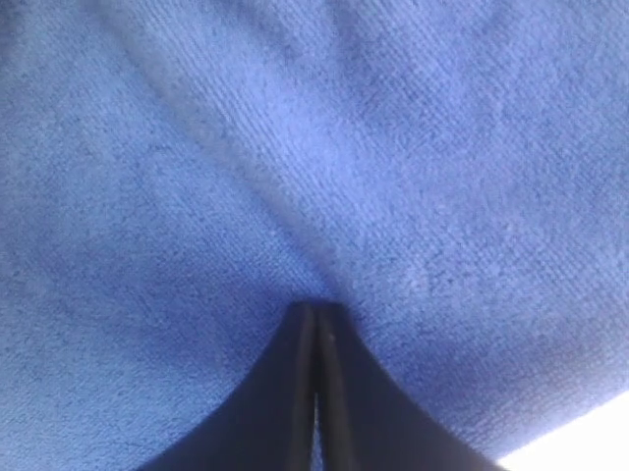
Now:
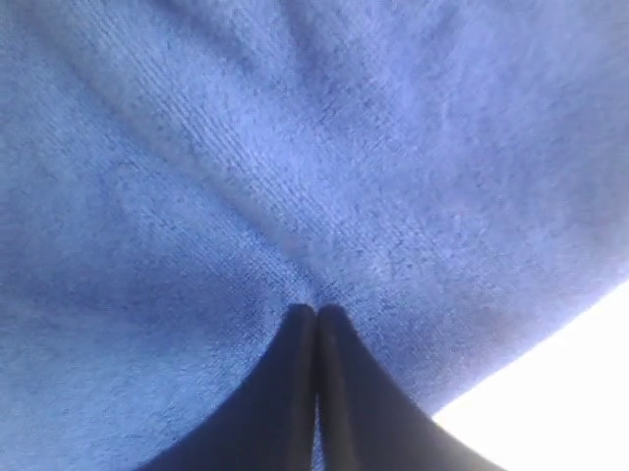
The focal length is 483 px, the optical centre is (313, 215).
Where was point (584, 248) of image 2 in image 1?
out of view
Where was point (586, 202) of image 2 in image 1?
out of view
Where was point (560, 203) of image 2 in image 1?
out of view
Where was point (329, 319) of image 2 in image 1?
on the gripper
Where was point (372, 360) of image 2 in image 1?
on the gripper
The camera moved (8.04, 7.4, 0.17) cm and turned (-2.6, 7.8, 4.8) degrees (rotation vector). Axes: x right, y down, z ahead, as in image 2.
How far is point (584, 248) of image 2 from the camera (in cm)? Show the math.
Match in image 1: out of view, so can't triangulate
Estimated depth ≈ 12.6 cm
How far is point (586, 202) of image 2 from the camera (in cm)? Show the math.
Match in image 1: out of view, so can't triangulate
Estimated depth ≈ 12.5 cm
